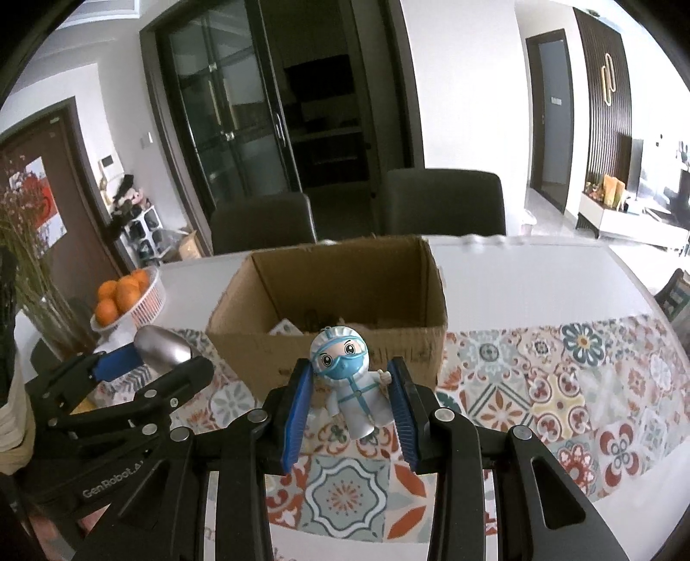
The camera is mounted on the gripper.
What's the additional depth of pixel (387,128) compared with the small figurine at pixel (352,389)?

118.1 cm.

Pixel (203,360) to the small figurine at pixel (352,389), how far?

8.9 cm.

how far away is pixel (493,140) from the camera in this shot

104.7 cm.

What's nearer the camera in this picture, pixel (203,360) or pixel (240,260)?

Pixel (203,360).

